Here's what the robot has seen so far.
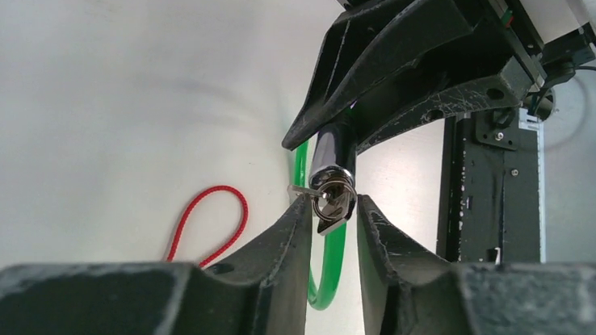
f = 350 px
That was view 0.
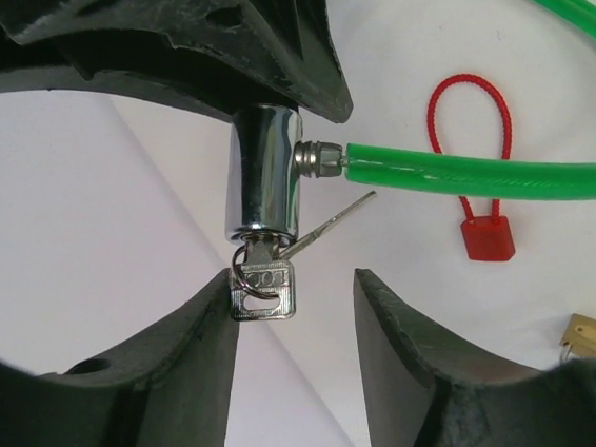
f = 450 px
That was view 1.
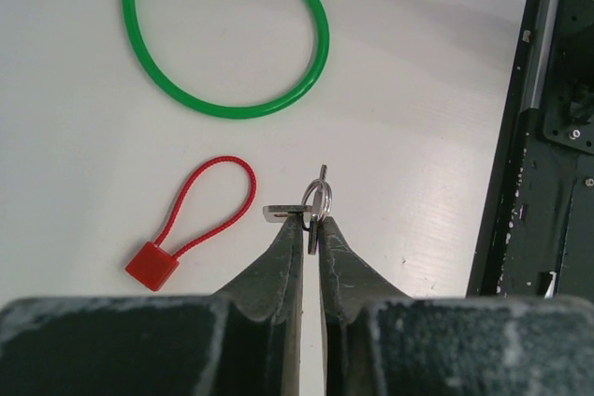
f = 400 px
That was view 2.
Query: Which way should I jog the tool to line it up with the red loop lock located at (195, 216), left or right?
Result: left
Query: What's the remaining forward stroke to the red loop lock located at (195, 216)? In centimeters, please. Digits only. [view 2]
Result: 12.9
